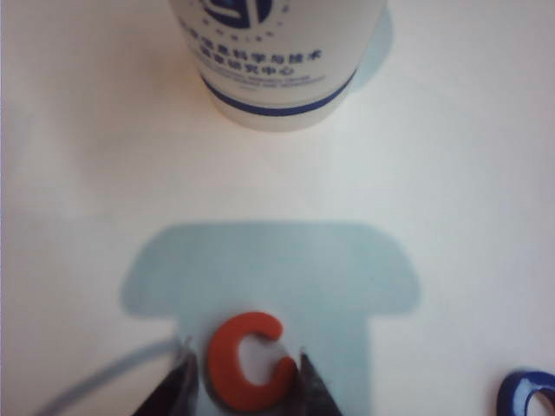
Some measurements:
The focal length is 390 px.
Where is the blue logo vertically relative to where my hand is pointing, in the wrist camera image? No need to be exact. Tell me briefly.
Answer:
The blue logo is 3 in up.
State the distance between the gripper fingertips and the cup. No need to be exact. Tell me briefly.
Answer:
The fingertips are 3 in from the cup.
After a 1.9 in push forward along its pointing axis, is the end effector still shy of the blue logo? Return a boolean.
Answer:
False
